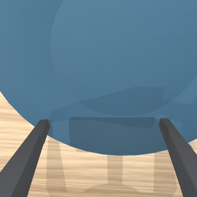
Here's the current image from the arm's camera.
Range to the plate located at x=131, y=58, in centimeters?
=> approximately 13.8 cm
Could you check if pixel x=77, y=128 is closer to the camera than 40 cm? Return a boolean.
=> true
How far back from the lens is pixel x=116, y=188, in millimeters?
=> approximately 280 mm
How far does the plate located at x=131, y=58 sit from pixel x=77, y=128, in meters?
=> approximately 0.094 m
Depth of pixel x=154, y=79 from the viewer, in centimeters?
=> approximately 14.8 cm
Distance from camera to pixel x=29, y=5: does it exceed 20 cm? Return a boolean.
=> false
